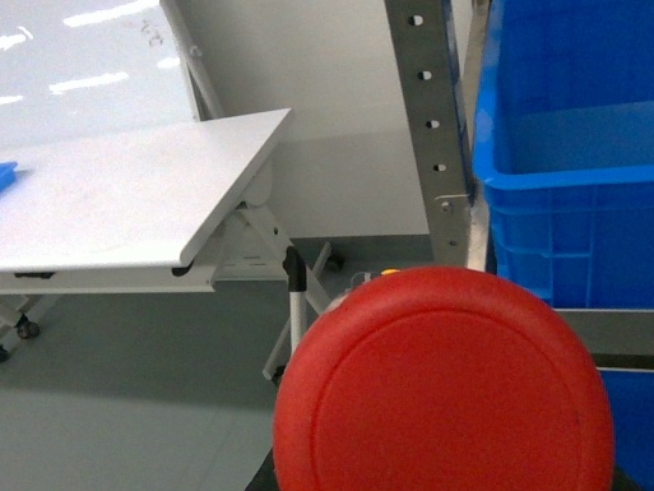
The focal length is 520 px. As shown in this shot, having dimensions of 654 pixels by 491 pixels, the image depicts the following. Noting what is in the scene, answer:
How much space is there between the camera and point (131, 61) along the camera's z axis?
1245 mm

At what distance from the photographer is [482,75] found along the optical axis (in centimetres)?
45.1

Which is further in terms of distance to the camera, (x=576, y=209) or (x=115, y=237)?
(x=115, y=237)

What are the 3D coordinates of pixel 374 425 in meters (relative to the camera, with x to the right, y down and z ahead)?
(0.006, 0.021, 0.060)

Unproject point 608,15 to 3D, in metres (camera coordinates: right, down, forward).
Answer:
(0.305, -0.250, 0.533)

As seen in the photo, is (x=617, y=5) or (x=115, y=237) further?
(x=115, y=237)

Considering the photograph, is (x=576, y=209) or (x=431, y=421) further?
(x=576, y=209)

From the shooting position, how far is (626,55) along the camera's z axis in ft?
1.822

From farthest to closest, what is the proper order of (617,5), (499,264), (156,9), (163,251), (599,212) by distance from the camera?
(156,9)
(163,251)
(617,5)
(499,264)
(599,212)

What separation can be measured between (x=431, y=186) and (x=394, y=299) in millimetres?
512

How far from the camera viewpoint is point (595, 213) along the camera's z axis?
35.7 centimetres

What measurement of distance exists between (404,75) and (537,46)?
0.205m

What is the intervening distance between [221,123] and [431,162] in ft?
2.432

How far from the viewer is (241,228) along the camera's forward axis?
3.549ft

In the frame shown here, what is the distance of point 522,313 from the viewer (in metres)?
0.058

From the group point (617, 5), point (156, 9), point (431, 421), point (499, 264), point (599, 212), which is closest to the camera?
point (431, 421)

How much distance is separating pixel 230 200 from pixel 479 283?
2.848 ft

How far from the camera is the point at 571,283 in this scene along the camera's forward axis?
1.370ft

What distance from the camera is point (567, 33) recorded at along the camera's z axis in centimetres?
55.8

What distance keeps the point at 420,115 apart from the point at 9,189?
107.2cm

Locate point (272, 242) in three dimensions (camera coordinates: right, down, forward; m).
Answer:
(-0.120, -0.006, 1.151)

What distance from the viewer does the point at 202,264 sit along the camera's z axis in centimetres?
102.7
